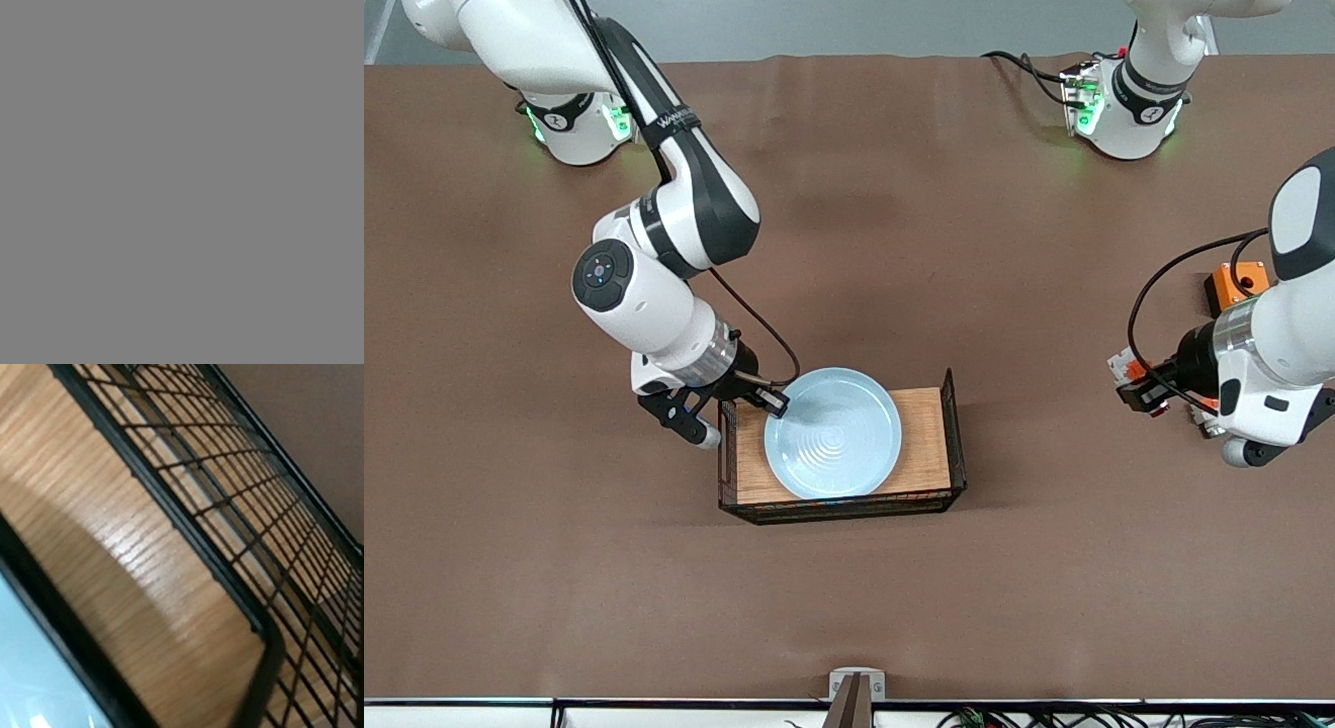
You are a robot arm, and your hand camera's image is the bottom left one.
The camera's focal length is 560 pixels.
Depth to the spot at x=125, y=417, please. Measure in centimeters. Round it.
15 centimeters.
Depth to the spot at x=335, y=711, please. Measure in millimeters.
Its depth is about 146 millimeters.
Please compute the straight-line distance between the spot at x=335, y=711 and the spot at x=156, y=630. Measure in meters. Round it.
My estimate is 0.05 meters.
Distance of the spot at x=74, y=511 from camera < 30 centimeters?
yes
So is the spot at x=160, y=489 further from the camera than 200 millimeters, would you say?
no
